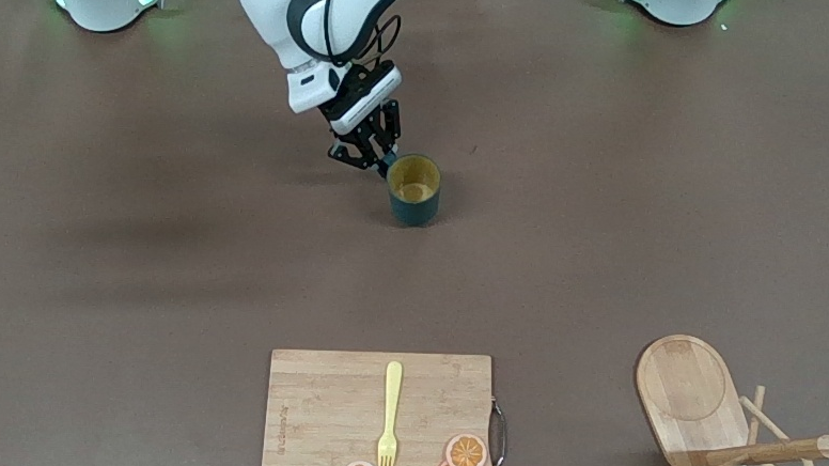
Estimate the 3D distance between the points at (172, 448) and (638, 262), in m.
0.767
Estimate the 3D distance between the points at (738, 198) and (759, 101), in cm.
19.7
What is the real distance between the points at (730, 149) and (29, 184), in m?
1.186
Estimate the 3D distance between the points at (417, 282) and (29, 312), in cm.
61.2
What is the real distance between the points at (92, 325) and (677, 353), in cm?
90.0
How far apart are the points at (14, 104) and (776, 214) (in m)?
1.309
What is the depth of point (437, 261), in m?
1.125
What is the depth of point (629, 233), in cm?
113.6
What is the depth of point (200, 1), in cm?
131.5
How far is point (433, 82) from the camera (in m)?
1.238
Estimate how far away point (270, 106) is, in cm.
123.1
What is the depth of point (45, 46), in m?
1.282
